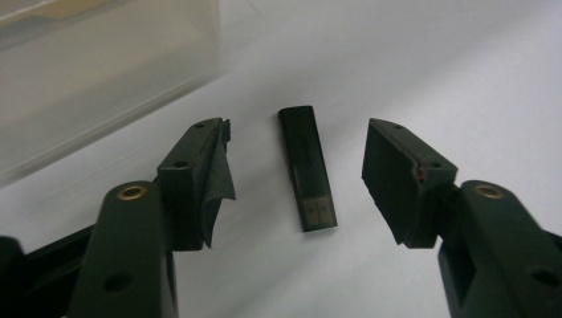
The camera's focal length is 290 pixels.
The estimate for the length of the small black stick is six centimetres.
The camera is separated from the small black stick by fourteen centimetres.
